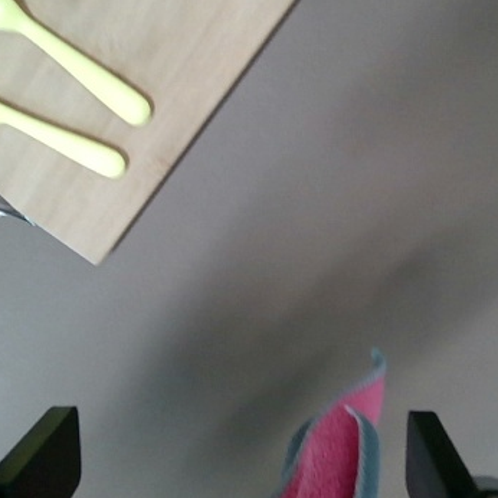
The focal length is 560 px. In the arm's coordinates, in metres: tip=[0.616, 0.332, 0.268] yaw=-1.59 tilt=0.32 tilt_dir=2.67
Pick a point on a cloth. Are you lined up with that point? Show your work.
Cloth: at (327, 482)
Going straight down, the gripper lands at: (318, 156)
Error right in the image ≈ 0.023 m
Error up in the image ≈ -0.055 m
Image right, in the arm's axes = (cos(yaw), sin(yaw)) = (cos(-1.59), sin(-1.59)) = (-0.019, -1.000)
Image up, in the arm's axes = (-sin(yaw), cos(yaw)) = (1.000, -0.019)
Move = error right × image right + error up × image up = 0.023 × (-0.019, -1.000) + (-0.055) × (1.000, -0.019) = (-0.055, -0.022) m
New position = tip + move = (0.616, 0.332) + (-0.055, -0.022) = (0.561, 0.310) m
Length of the move = √((-0.055)² + (-0.022)²) = 0.059 m
Lined up (within 0.02 m)? 0.059 ≥ 0.02, so no
